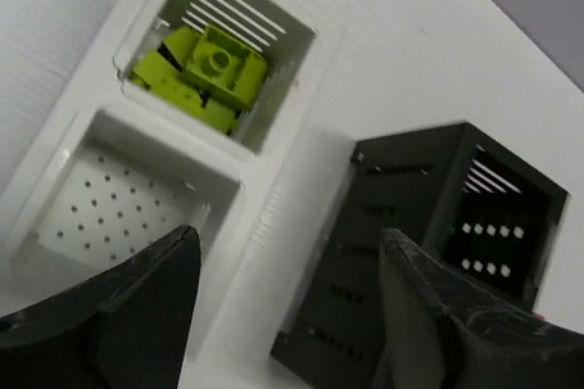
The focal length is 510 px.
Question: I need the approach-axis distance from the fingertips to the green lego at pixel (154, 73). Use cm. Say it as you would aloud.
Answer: Sixteen centimetres.

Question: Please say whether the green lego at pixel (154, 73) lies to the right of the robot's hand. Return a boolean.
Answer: False

